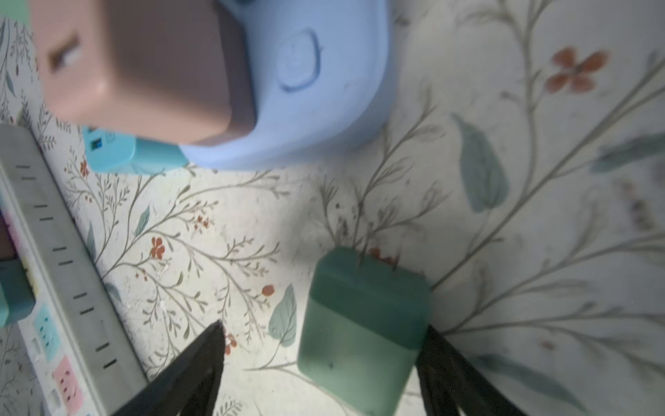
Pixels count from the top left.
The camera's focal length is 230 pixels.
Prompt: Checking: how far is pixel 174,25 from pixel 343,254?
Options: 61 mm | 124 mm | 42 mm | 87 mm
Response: 87 mm

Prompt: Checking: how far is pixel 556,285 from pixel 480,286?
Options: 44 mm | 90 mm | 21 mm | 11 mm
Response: 21 mm

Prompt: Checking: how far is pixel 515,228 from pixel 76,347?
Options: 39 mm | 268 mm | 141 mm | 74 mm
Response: 268 mm

